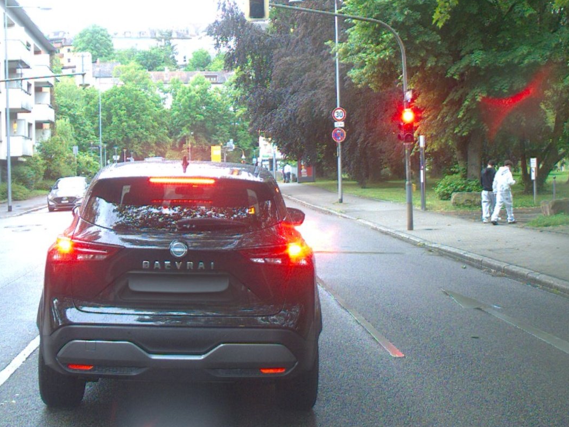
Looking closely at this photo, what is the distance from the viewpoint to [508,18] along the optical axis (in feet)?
107

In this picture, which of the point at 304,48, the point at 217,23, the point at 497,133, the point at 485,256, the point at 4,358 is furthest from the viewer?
the point at 217,23

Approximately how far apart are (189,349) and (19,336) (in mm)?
3745

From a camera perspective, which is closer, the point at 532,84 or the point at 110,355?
the point at 110,355

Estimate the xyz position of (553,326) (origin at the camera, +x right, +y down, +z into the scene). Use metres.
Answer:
(2.80, 1.12, 9.37)

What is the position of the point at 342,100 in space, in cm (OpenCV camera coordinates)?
(319, -589, 4786)

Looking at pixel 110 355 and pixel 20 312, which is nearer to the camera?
pixel 110 355

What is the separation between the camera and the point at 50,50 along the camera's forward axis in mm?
72996

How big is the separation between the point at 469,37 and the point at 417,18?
2385 millimetres

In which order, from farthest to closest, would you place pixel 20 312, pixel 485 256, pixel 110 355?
pixel 485 256 > pixel 20 312 > pixel 110 355

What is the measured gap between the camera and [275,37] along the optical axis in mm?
63716

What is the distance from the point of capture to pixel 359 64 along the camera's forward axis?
35.9 m

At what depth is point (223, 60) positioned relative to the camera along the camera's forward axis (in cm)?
6527

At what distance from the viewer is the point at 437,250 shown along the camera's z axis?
18.5 meters

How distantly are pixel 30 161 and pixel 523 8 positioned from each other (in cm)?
3568

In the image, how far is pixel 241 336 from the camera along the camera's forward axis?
5128 mm

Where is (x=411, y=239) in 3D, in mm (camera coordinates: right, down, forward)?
(3045, 590, 21289)

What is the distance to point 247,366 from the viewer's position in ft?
16.7

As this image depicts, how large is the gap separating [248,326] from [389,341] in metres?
3.64

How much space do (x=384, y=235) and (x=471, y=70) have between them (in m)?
14.1

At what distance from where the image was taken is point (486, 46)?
110 feet

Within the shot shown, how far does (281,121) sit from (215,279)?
4931cm
